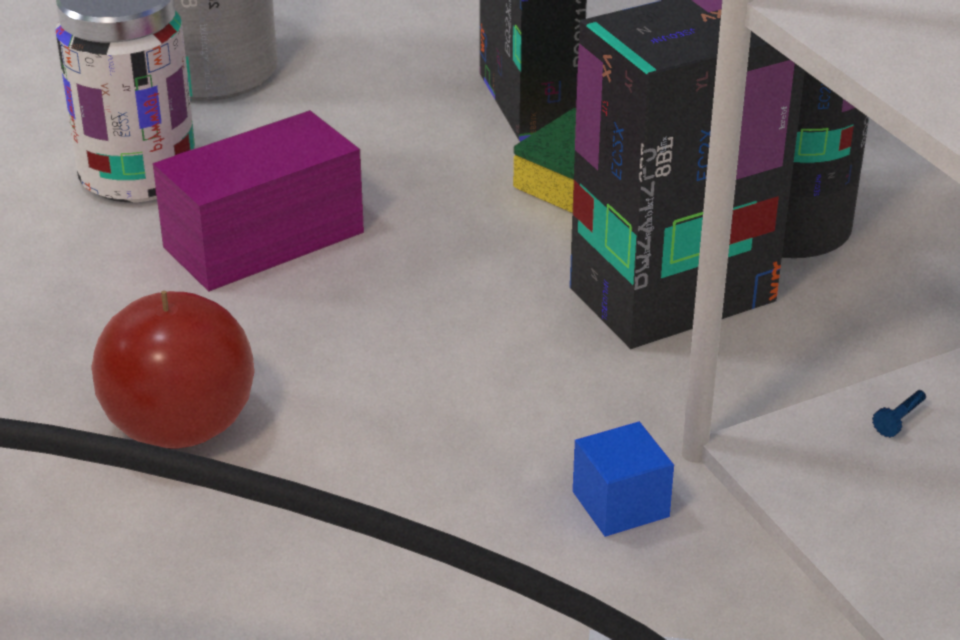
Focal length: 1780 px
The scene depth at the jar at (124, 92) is 983 mm.
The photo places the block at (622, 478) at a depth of 789 mm.
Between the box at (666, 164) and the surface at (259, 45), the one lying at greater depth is the surface at (259, 45).
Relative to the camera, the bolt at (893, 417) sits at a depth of 839 mm.
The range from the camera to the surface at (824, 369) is 907 mm.
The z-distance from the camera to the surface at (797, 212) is 969 mm.
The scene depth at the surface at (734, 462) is 833 mm.
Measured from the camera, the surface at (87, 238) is 1002 mm away.
